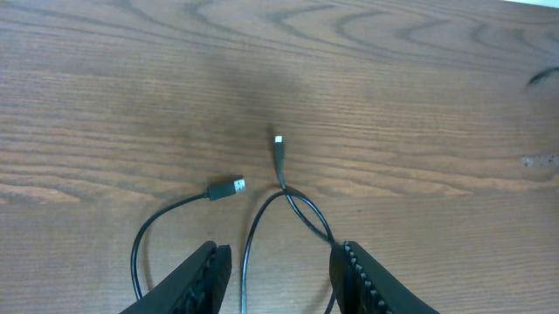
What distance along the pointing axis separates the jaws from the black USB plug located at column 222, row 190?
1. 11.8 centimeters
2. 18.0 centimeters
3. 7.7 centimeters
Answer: 2
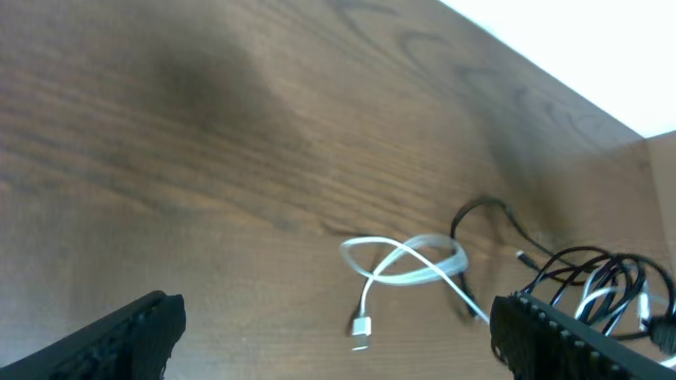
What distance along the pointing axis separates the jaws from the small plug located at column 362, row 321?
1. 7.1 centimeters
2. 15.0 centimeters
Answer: 2
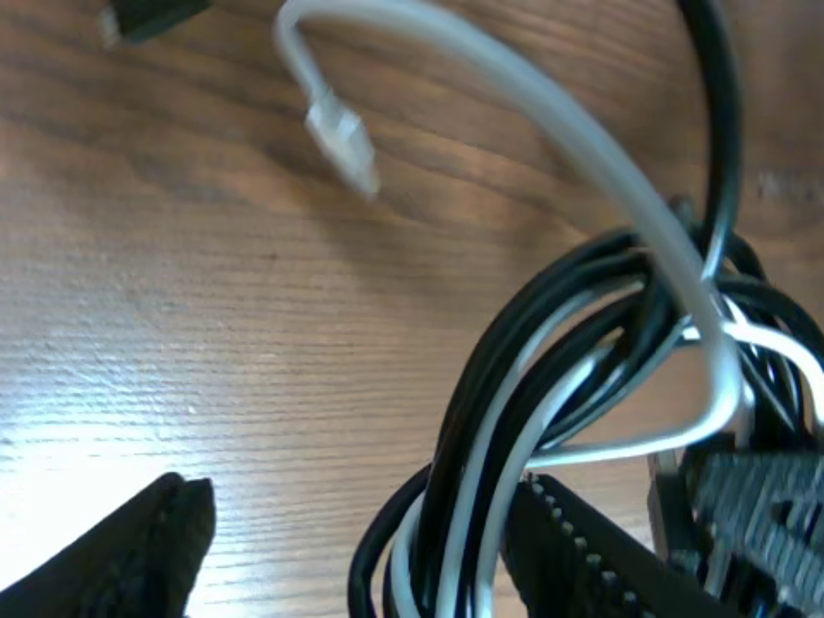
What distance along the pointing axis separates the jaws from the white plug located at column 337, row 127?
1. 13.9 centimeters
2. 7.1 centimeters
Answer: 1
